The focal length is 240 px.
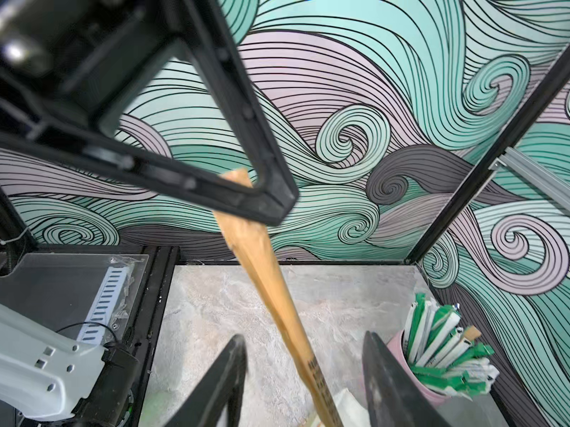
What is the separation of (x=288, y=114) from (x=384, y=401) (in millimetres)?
442

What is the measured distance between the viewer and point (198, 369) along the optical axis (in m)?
0.46

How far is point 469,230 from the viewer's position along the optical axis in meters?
0.62

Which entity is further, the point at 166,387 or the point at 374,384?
the point at 166,387

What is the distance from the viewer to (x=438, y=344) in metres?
0.39

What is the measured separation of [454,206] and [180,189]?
0.77 meters

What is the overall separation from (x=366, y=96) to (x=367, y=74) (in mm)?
36

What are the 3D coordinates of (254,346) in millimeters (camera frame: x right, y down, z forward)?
(-59, 253, 501)

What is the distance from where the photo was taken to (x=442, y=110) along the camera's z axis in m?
0.47

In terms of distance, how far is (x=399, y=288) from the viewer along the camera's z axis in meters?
0.67

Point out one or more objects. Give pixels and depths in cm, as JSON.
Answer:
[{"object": "brown stick", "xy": [258, 254], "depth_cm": 8.4}]

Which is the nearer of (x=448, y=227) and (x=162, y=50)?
(x=162, y=50)

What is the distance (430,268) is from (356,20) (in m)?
0.69

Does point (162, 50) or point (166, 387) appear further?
point (166, 387)

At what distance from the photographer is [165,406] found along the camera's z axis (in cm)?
41.3

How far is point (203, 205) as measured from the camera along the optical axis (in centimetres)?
7.2

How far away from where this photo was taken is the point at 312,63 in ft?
1.29

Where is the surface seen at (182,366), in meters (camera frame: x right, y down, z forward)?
(-0.183, 0.260, 0.456)
